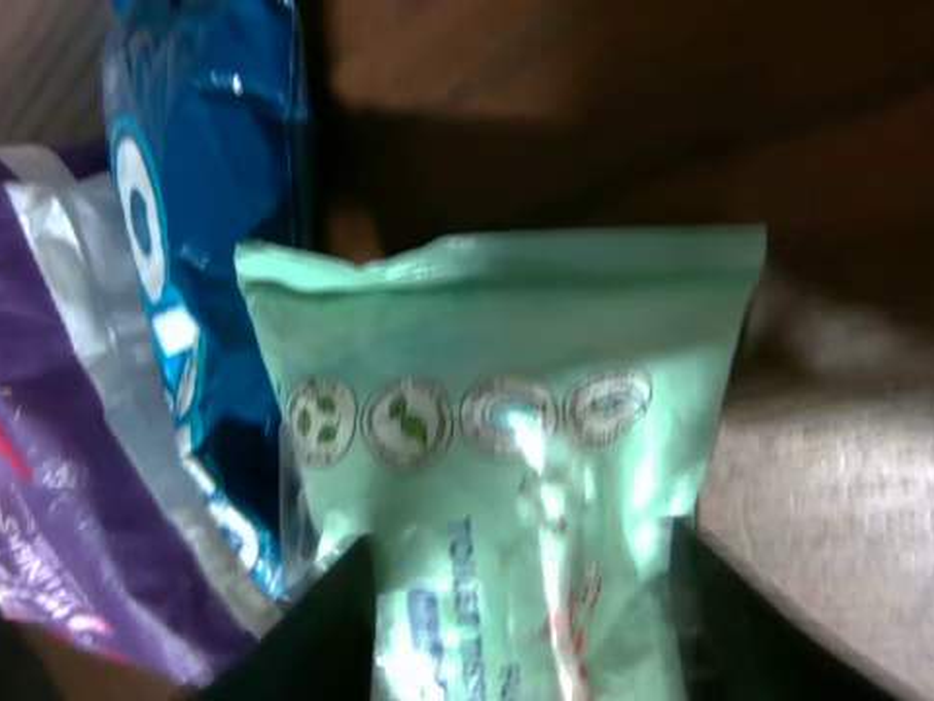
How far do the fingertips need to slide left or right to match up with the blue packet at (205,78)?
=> Left 4.9 cm
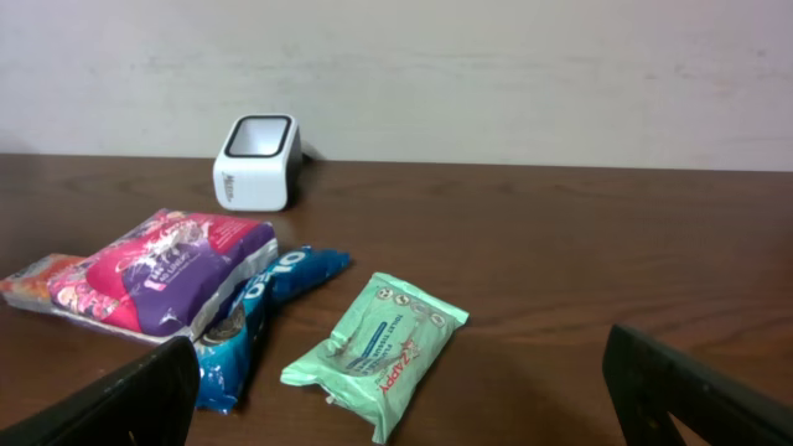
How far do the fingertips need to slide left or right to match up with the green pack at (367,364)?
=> Left 1.7 cm
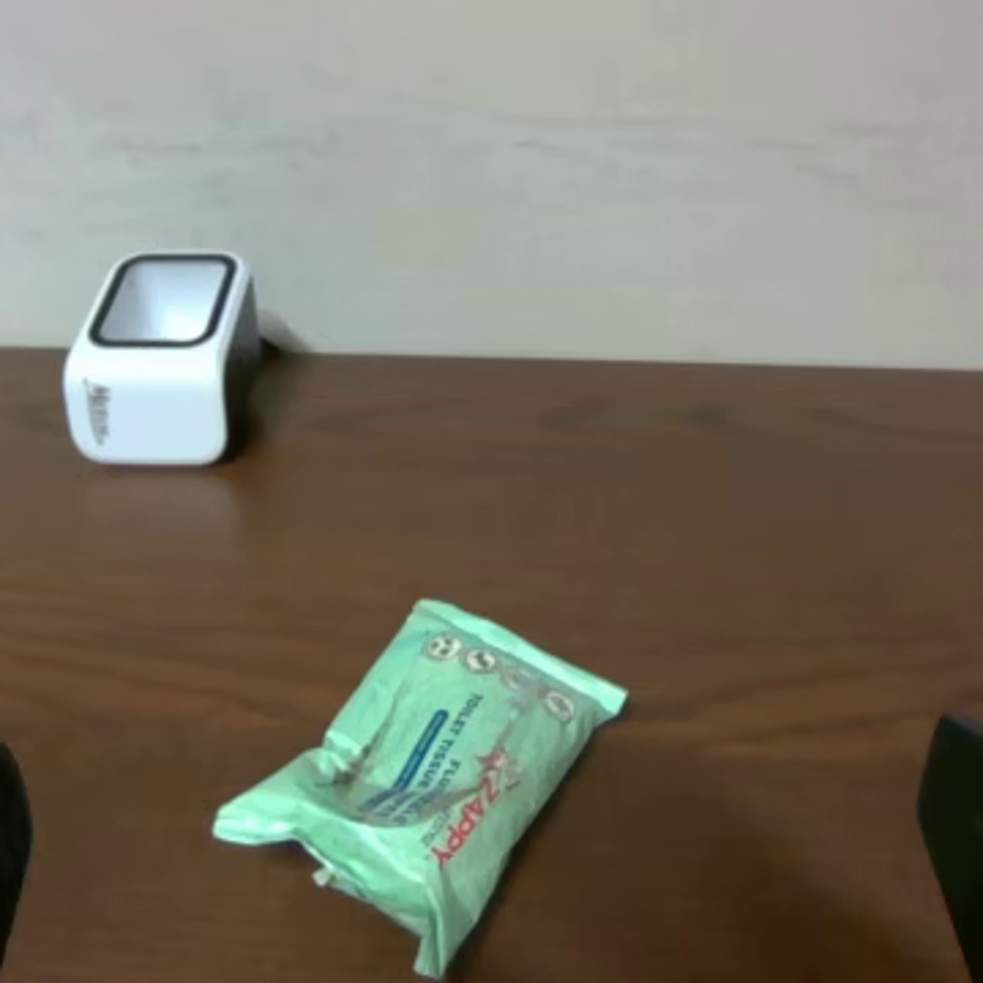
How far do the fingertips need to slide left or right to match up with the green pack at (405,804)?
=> Left 1.5 cm
